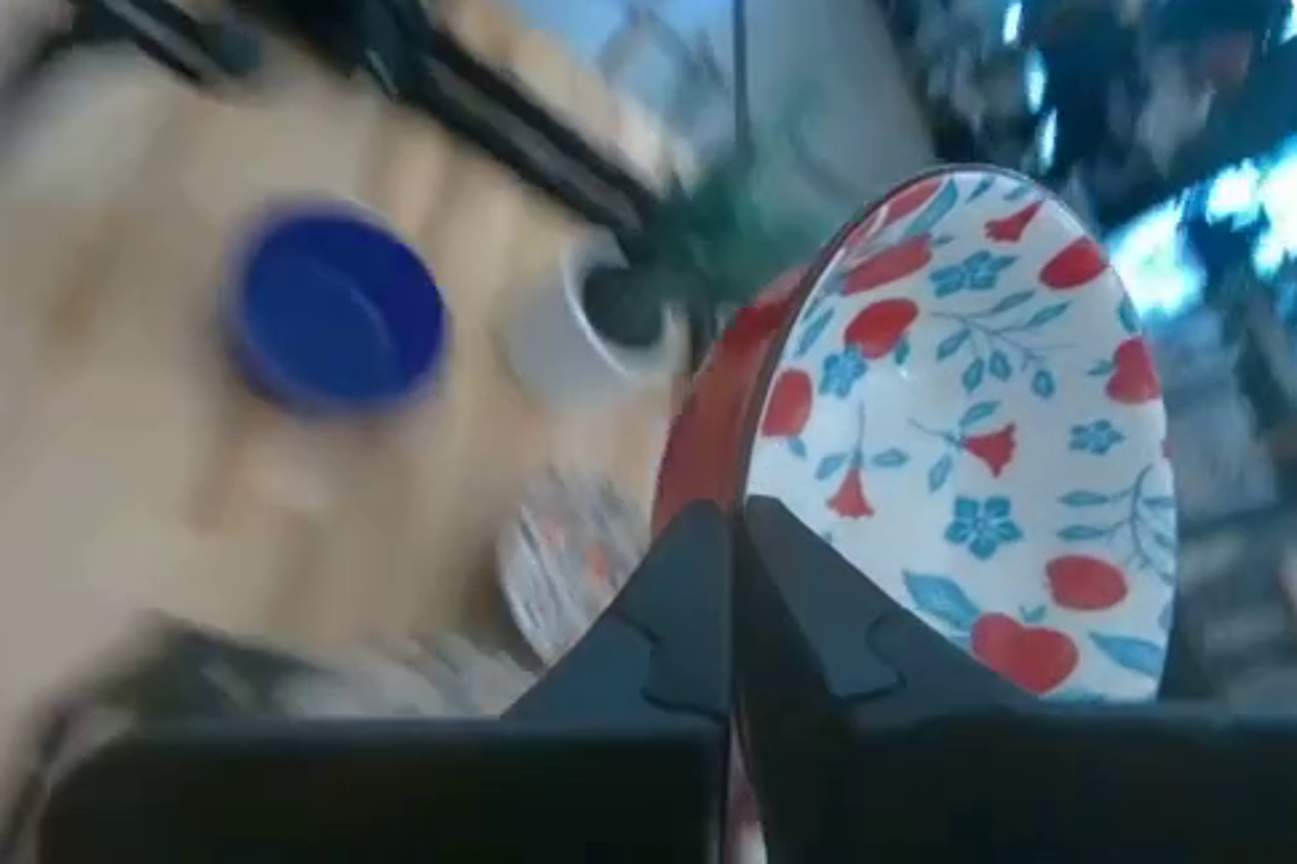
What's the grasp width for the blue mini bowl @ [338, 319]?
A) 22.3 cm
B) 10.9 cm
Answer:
B
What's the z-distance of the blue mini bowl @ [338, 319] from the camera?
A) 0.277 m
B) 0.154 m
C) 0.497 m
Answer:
C
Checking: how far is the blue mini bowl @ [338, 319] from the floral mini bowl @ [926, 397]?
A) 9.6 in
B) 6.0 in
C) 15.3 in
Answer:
C
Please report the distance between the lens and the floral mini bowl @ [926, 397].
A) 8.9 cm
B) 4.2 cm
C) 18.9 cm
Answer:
C
